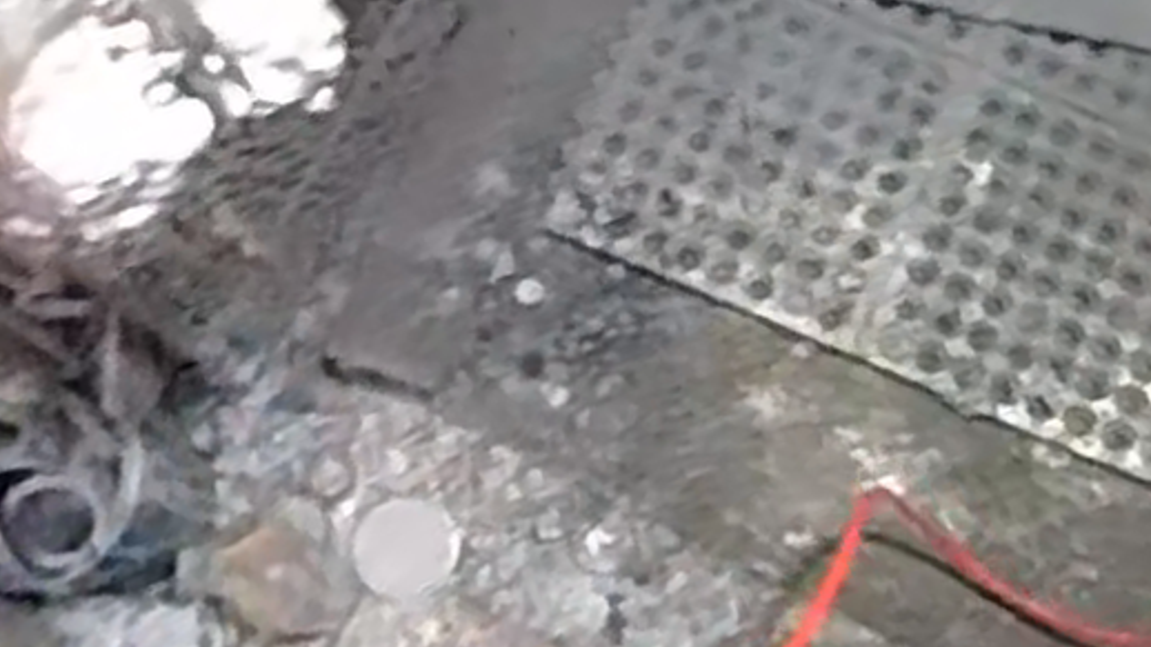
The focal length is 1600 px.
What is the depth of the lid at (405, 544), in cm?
140.4
